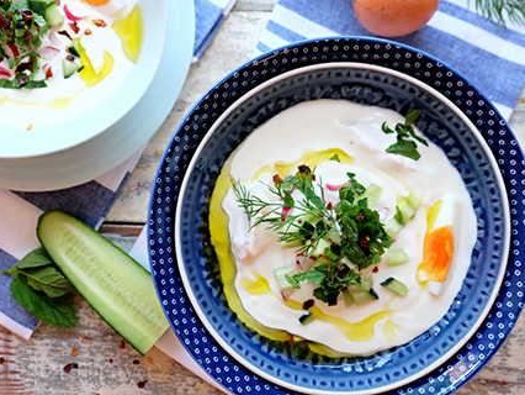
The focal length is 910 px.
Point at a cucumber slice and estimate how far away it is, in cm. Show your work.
Pixel: (105, 278)
Edges: (44, 214), (159, 337)
Size in pixels = √((159 - 44)² + (337 - 214)²) = 168 px
Physical size ≈ 10.9 cm
Depth = focal length · physical size / size in pixels = 910 · 10.9 / 168 = 59.0 cm
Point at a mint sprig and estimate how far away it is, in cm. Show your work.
Pixel: (42, 289)
Edges: (21, 259), (69, 327)
Size in pixels = √((69 - 21)² + (327 - 259)²) = 83 px
Physical size ≈ 5.4 cm
Depth = focal length · physical size / size in pixels = 910 · 5.4 / 83 = 59.2 cm
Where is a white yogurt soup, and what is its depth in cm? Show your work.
Pixel: (321, 248)
Edges: (217, 182), (463, 278)
Size in pixels = √((463 - 217)² + (278 - 182)²) = 264 px
Physical size ≈ 15.8 cm
Depth = focal length · physical size / size in pixels = 910 · 15.8 / 264 = 54.5 cm
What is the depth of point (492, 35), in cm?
57.6
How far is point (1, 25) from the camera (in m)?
0.552
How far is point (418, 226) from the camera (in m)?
0.543
